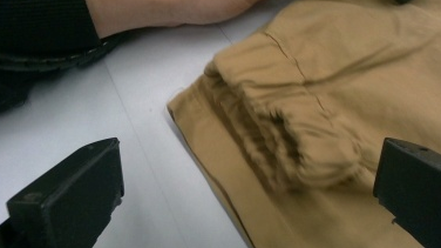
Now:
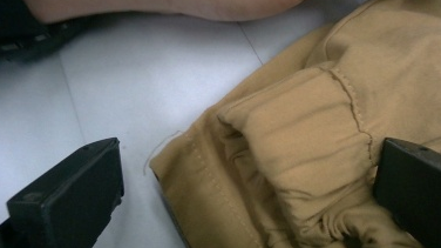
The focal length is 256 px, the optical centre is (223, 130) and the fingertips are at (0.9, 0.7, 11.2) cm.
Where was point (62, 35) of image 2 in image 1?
[106, 47]
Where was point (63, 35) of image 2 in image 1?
[107, 48]
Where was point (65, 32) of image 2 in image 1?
[107, 46]
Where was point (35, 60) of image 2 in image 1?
[89, 66]
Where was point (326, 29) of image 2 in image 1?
[271, 18]
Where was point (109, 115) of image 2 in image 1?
[140, 93]
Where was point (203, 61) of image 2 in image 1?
[197, 52]
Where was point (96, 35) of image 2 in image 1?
[127, 47]
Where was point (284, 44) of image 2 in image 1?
[249, 34]
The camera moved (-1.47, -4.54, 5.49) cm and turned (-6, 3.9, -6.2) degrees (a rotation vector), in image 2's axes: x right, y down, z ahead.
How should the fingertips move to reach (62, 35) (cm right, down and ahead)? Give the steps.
In image 1: (106, 47)
Lens distortion: small
With the camera's turn undone = (106, 47) rotated by (6, -3.9, 6.2) degrees = (90, -2)
Parallax in y = -2 − 35 = -37 px
Pixels from centre = -2 − 130 = -132 px
Depth = (focal length × move down − pixels from centre × move ahead) ÷ parallax = (256 × (-4.54) − (-132) × 5.49) ÷ (-37) = (-1162.24 − (-724.68)) ÷ (-37) = -437.56 ÷ (-37) = 11.8 cm
Right of the camera = (x − centre x) × depth ÷ focal length = (62 − 223) × 11.8 ÷ 256 = -7.4 cm
Down from the camera = (y − centre y) × depth ÷ focal length = (35 − 130) × 11.8 ÷ 256 = -4.4 cm
From the fingertips = (right, down, depth) − fingertips = (-7.4, -4.4, 11.8) − (0.9, 0.7, 11.2) = (-8.3, -5.1, 0.6) cm
Would closing now pinch that exact spot? no
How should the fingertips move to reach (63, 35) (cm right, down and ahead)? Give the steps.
In image 1: (107, 48)
Lens distortion: small
With the camera's turn undone = (107, 48) rotated by (6, -3.9, 6.2) degrees = (92, 0)
Parallax in y = 0 − 35 = -35 px
Pixels from centre = 0 − 130 = -130 px
Depth = (focal length × move down − pixels from centre × move ahead) ÷ parallax = (256 × (-4.54) − (-130) × 5.49) ÷ (-35) = (-1162.24 − (-713.7)) ÷ (-35) = -448.54 ÷ (-35) = 12.8 cm
Right of the camera = (x − centre x) × depth ÷ focal length = (63 − 223) × 12.8 ÷ 256 = -8.0 cm
Down from the camera = (y − centre y) × depth ÷ focal length = (35 − 130) × 12.8 ÷ 256 = -4.8 cm
From the fingertips = (right, down, depth) − fingertips = (-8.0, -4.8, 12.8) − (0.9, 0.7, 11.2) = (-8.9, -5.5, 1.6) cm
Would closing now pinch that exact spot? no
